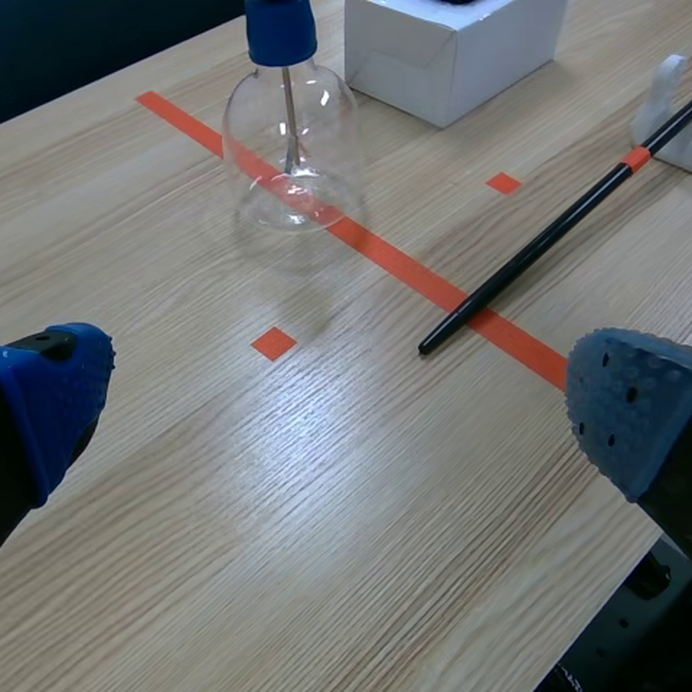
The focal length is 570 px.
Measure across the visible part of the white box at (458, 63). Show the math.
Actual size ≈ 17.8 cm
Opposite edges: (345, 63), (545, 63)
Size in the image = 545 - 345 = 200 px
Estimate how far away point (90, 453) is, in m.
0.30
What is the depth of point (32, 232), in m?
0.42
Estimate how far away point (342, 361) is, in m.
0.32
